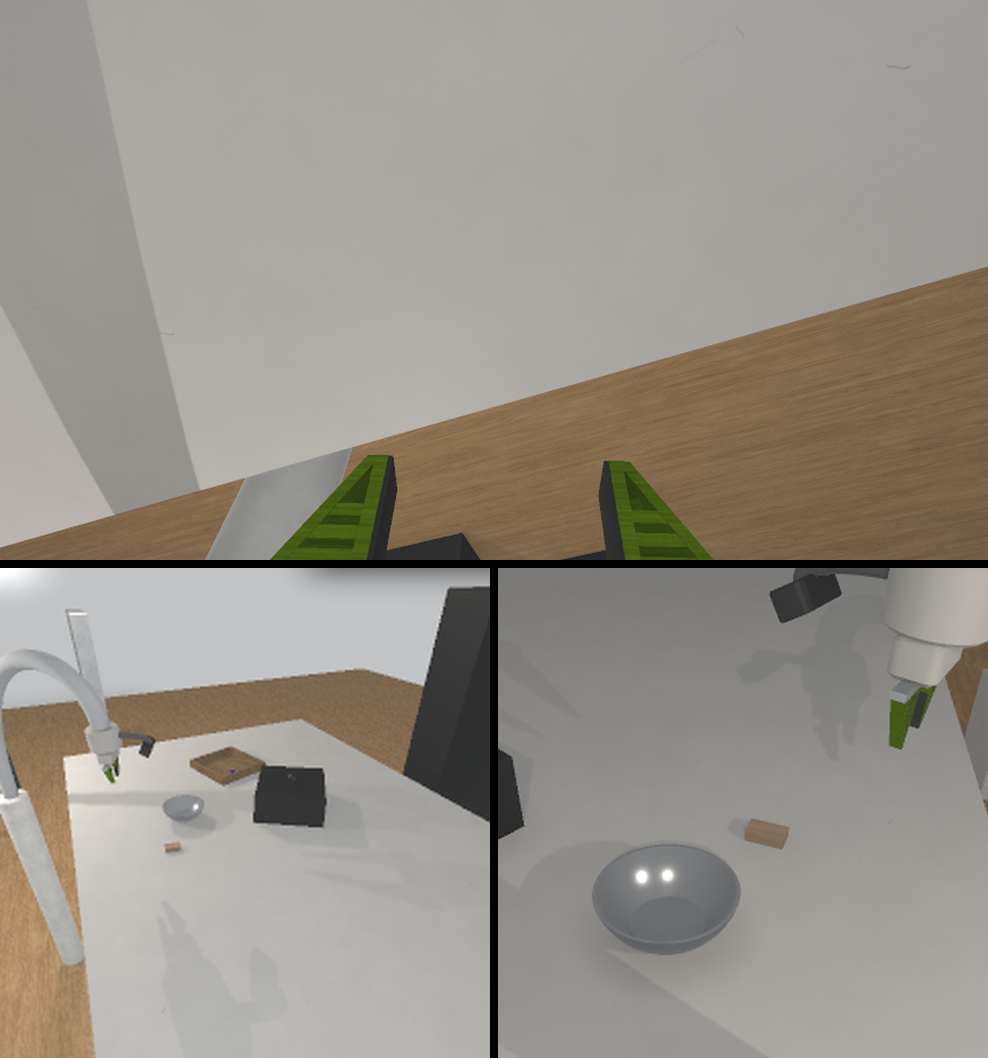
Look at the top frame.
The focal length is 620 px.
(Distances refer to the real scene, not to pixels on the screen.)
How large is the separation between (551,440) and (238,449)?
111.4 cm

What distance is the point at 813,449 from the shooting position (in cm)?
139.0

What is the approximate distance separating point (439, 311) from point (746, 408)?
1207mm

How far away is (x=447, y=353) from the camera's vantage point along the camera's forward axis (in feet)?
1.059

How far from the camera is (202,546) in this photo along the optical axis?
1.675m

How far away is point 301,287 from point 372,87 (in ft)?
0.355

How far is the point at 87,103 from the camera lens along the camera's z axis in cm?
26.2

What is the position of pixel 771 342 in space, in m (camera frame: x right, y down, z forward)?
(0.561, 0.128, 1.244)

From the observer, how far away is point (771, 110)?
25.1 cm

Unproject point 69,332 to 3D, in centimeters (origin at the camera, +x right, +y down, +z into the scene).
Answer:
(-22.5, 2.8, 32.7)

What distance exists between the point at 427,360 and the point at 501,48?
161mm

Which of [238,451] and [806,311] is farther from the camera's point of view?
[238,451]

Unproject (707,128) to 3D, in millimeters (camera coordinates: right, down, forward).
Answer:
(89, -63, 256)

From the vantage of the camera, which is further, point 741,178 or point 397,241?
point 397,241

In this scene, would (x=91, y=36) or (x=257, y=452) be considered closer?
(x=91, y=36)

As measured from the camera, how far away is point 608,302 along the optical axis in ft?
0.989

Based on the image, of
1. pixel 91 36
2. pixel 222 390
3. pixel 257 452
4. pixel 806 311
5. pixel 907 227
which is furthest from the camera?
pixel 257 452

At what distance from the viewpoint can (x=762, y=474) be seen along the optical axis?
1.437 m

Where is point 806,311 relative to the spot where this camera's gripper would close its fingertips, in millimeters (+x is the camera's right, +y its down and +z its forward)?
(151, -18, 194)

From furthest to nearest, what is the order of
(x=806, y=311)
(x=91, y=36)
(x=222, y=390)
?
(x=222, y=390) > (x=806, y=311) > (x=91, y=36)

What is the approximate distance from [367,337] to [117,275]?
12.6cm

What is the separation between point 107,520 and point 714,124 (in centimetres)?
190.6

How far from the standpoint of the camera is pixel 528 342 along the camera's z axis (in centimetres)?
31.7

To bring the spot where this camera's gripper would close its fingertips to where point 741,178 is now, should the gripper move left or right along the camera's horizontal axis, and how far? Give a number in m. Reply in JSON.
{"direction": "right", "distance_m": 0.106}

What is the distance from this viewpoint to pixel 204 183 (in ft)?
0.913

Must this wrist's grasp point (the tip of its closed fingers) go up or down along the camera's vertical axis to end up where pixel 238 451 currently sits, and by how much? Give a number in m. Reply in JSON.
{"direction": "down", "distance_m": 0.068}

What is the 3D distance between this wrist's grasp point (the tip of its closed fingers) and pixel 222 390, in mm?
283
